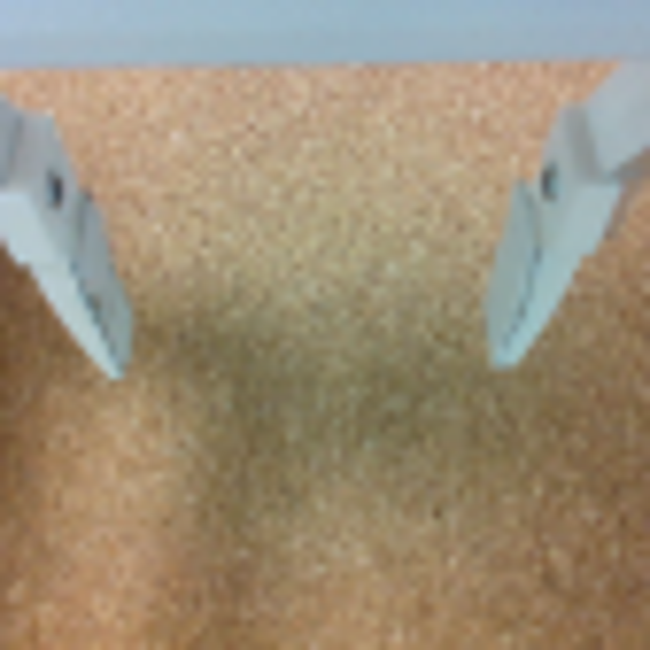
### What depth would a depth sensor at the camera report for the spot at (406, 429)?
0.294 m

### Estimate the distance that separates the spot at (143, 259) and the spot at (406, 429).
0.130 m

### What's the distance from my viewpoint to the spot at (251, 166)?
0.347 m

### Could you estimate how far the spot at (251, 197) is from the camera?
0.341 m

